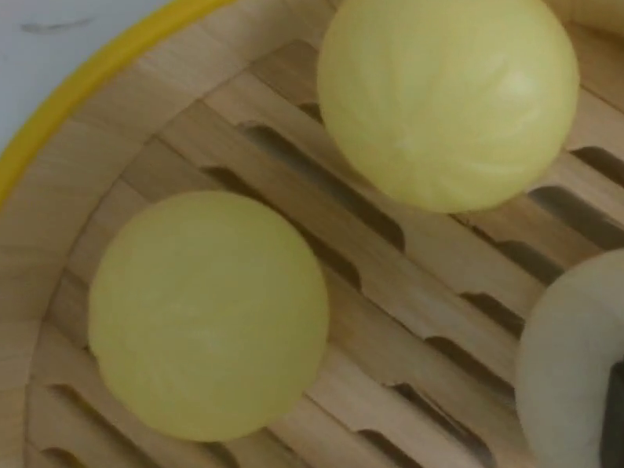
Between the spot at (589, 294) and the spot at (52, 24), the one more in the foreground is the spot at (589, 294).
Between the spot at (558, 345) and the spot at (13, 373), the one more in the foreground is the spot at (558, 345).
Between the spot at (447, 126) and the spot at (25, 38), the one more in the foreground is the spot at (447, 126).
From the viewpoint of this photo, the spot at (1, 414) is 0.189m away.
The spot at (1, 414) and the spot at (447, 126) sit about 0.134m from each other.
